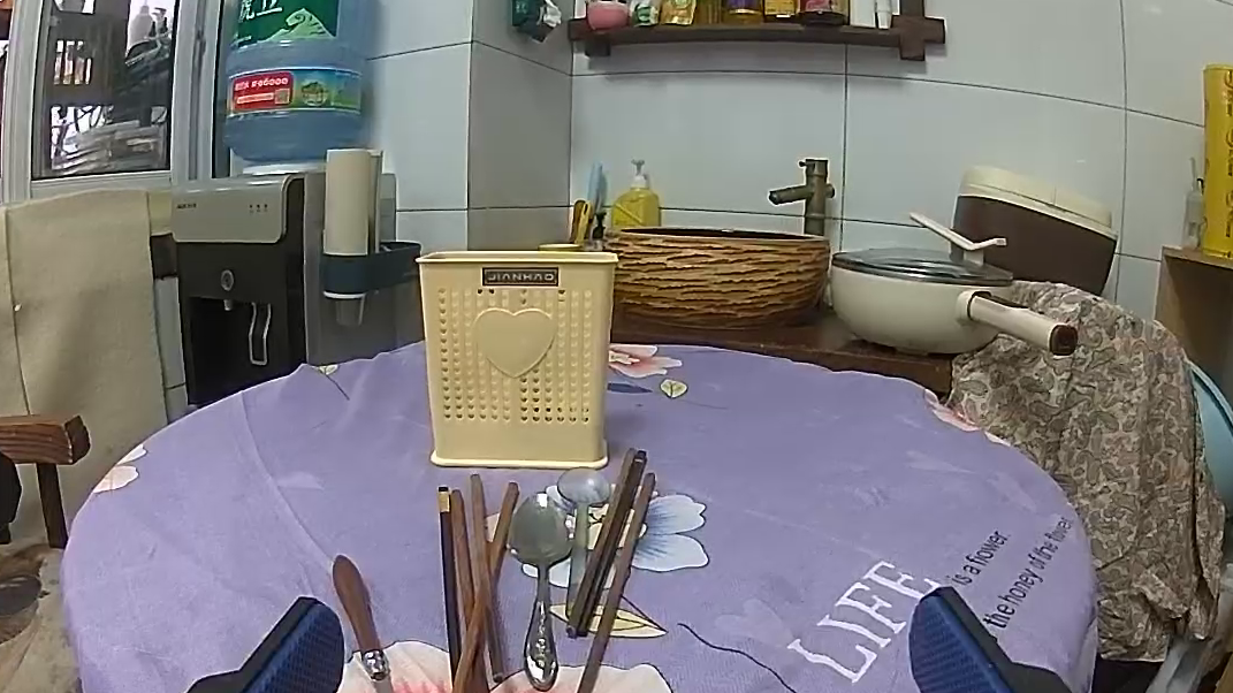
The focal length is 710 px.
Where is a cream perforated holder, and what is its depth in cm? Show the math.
Pixel: (518, 358)
Edges: (427, 359), (607, 359)
Span in the image = 607 - 427 = 180 px
True span ≈ 13.1 cm
Depth = focal length * true span / span in the image = 710 * 13.1 / 180 = 51.7 cm
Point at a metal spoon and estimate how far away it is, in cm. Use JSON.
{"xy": [541, 555], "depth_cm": 38.5}
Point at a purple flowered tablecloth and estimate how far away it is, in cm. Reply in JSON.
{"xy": [804, 542], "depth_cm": 39.8}
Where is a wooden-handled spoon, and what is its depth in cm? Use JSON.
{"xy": [383, 686], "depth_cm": 27.1}
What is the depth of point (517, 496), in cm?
46.8
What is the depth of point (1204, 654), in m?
0.793
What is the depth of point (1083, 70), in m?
1.090
